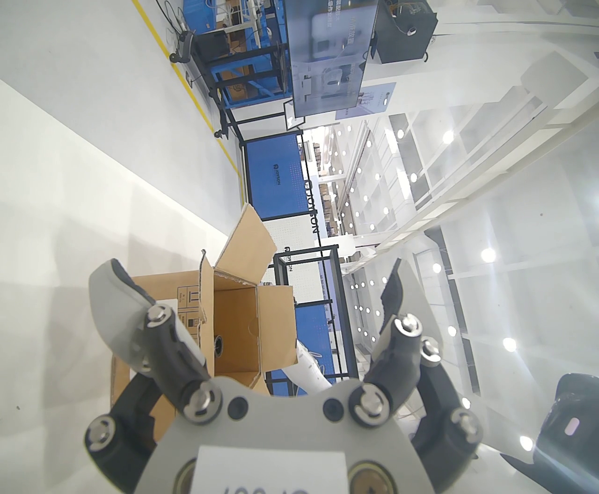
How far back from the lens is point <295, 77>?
243.5 centimeters
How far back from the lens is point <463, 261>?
459.1 centimeters
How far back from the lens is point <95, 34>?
104.1 centimeters
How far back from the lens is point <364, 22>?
197.2 centimeters
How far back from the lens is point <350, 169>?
590.6 centimeters
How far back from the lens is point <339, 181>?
612.8 centimeters
